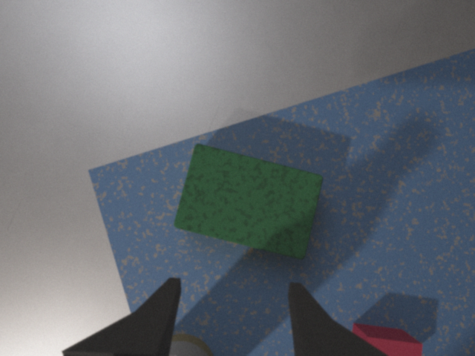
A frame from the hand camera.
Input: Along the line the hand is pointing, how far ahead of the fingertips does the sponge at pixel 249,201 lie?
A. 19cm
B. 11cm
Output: B.
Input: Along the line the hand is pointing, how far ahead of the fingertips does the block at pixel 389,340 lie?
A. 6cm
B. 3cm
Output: A.
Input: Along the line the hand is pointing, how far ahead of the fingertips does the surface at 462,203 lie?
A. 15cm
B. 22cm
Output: A.
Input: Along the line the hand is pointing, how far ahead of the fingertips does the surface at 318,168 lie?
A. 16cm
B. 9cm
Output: A.
